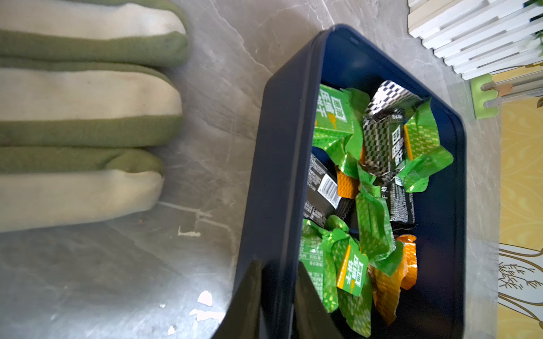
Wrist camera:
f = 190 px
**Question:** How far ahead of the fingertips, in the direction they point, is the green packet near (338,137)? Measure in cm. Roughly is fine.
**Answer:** The green packet near (338,137) is 7 cm ahead.

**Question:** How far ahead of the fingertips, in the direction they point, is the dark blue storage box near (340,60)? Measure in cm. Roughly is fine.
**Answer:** The dark blue storage box near (340,60) is 8 cm ahead.

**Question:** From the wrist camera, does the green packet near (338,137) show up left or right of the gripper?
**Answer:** Pretty sure it's right.

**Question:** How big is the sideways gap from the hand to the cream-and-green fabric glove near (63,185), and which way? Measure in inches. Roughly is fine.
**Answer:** That's 4 in left.

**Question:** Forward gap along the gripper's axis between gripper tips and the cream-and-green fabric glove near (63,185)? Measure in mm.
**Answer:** Roughly 6 mm ahead of the tips.

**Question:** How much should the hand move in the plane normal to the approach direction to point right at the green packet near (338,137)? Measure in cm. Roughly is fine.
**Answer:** The in-plane displacement from the gripper axis to the green packet near (338,137) amounts to 5 cm right and 4 cm up.

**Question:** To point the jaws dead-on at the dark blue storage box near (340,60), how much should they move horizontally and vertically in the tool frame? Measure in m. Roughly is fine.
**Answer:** The in-plane displacement from the gripper axis to the dark blue storage box near (340,60) amounts to 0.04 m right and 0.09 m up.

